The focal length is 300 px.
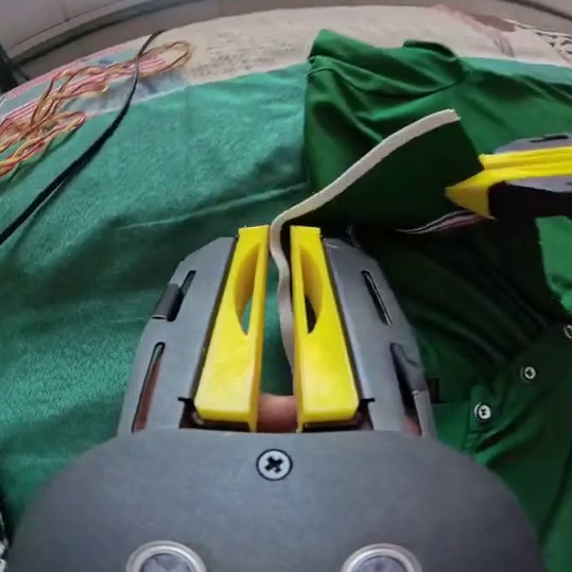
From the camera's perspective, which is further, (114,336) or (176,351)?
(114,336)

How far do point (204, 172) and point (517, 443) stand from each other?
302 millimetres

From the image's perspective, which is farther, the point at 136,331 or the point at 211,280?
the point at 136,331

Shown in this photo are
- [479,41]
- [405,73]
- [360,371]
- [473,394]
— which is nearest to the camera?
[360,371]

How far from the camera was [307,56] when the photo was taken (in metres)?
0.300

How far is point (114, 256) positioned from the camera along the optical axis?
207mm

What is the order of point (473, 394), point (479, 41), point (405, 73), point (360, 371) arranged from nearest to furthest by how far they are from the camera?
point (360, 371) < point (473, 394) < point (405, 73) < point (479, 41)

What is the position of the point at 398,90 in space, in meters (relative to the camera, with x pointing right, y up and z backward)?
(0.113, 0.188, -0.241)

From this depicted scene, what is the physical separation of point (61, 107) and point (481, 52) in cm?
64.4

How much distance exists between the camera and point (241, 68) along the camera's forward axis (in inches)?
11.47

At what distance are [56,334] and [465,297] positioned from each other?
12.01 inches

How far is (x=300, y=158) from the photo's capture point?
0.745 ft

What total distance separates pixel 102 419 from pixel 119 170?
0.652 feet

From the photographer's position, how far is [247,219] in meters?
0.217

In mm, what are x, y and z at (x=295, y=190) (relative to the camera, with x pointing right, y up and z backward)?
(7, 74, -224)

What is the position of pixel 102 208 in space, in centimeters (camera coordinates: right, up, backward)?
(-14.9, 5.8, -21.0)

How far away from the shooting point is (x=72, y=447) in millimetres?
169

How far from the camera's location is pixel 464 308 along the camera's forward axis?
0.187 meters

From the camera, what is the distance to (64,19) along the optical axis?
1.538 feet

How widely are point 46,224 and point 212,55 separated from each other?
0.285m

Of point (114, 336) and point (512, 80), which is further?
point (512, 80)

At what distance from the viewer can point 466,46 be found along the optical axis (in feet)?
1.114

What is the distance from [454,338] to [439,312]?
20 millimetres
